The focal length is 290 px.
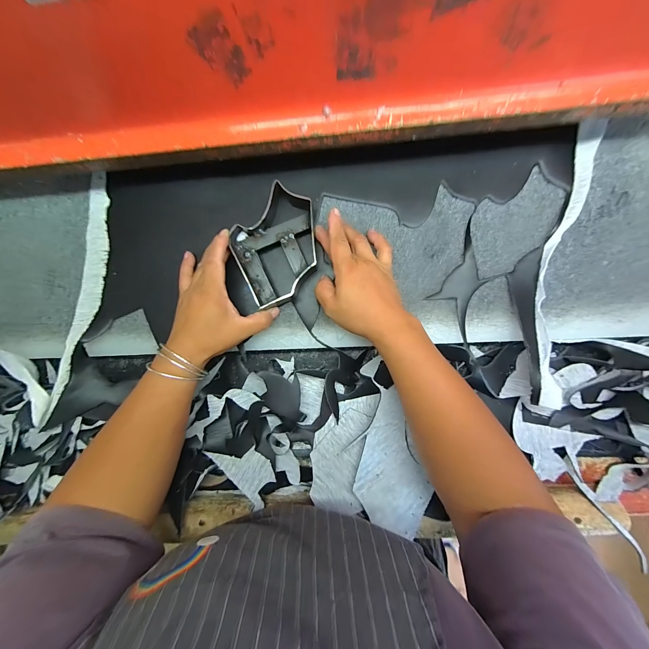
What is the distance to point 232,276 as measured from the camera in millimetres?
366

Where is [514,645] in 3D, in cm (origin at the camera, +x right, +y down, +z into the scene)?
(11.9, 20.0, 17.8)

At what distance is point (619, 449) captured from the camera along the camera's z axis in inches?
13.64

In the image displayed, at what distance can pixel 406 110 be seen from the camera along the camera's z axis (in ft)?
0.976

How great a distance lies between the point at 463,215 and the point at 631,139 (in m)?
0.216

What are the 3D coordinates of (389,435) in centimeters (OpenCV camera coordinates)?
(8.1, 13.7, 35.3)

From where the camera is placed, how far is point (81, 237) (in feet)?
1.292

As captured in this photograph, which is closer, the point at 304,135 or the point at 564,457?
the point at 304,135

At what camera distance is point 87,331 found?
0.375 metres

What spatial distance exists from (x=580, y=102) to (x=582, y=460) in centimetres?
40.5

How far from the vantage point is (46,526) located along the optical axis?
238 mm

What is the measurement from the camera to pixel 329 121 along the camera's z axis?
307 mm

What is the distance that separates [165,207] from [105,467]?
1.076 ft

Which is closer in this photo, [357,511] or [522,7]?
[522,7]

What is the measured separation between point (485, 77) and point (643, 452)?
448 millimetres

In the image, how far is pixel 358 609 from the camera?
0.176 metres

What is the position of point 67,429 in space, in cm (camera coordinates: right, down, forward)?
(-32.8, 13.4, 36.4)

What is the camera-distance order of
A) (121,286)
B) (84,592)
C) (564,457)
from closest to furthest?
(84,592) → (564,457) → (121,286)

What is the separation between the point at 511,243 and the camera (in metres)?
0.354

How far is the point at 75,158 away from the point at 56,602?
419mm

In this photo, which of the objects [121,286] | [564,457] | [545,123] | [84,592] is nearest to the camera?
[84,592]

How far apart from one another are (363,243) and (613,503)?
41.3 cm

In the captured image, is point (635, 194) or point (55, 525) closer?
point (55, 525)
